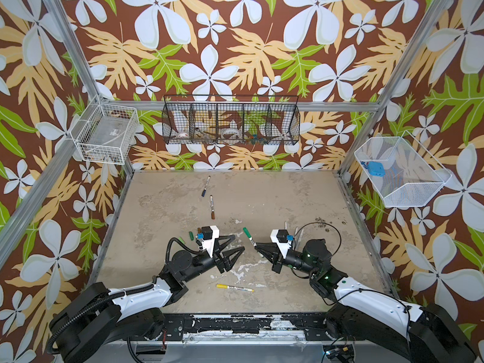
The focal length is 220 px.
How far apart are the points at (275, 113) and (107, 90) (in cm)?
71.0
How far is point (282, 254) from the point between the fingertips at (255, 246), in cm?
10.7
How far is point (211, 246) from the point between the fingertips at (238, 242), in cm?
11.0
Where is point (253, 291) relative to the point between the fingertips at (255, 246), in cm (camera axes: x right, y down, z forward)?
0.2, 18.7, 7.6
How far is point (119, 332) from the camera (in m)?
0.529
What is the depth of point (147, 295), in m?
0.541
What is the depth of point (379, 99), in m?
0.932
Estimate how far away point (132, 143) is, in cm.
112.7
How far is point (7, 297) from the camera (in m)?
0.544
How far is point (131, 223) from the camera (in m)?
1.023
